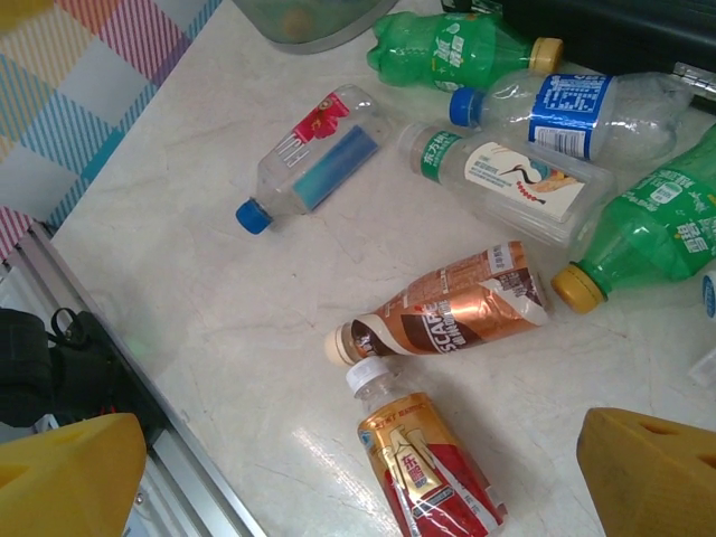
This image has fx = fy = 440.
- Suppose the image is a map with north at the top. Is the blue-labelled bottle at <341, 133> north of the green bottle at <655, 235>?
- yes
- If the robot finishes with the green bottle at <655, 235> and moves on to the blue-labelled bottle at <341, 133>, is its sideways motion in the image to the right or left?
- left
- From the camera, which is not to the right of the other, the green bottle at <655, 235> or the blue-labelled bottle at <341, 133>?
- the blue-labelled bottle
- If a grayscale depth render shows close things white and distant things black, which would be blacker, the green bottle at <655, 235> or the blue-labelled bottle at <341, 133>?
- the blue-labelled bottle
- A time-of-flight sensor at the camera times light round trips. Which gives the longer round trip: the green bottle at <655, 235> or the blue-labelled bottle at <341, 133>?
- the blue-labelled bottle
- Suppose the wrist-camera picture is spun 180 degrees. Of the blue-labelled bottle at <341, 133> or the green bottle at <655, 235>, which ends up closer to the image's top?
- the green bottle
